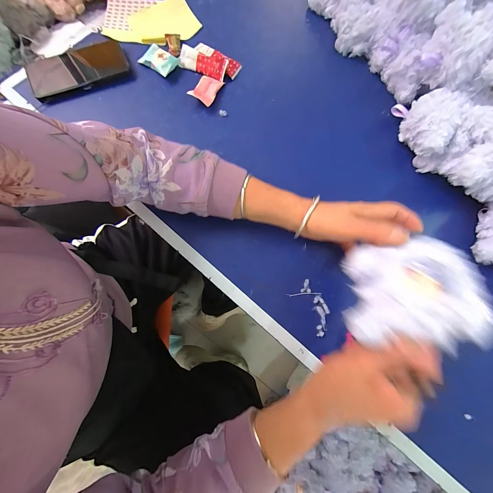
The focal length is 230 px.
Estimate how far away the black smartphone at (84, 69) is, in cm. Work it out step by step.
Edges: (29, 82), (124, 53)
Actual size across the line of sight ≈ 17.9 cm
Size in pixels = √((124 - 29)² + (82 - 53)²) = 99 px
Distance = focal length × actual size / size in pixels = 230 × 17.9 / 99 = 41.6 cm
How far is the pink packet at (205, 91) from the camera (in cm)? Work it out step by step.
Edges: (223, 82), (206, 107)
Actual size across the line of sight ≈ 5.3 cm
Size in pixels = √((223 - 206)² + (107 - 82)²) = 30 px
Distance = focal length × actual size / size in pixels = 230 × 5.3 / 30 = 40.6 cm
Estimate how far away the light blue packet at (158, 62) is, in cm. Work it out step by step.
Edges: (145, 52), (174, 69)
Actual size across the line of sight ≈ 6.0 cm
Size in pixels = √((174 - 145)² + (69 - 52)²) = 34 px
Distance = focal length × actual size / size in pixels = 230 × 6.0 / 34 = 40.6 cm
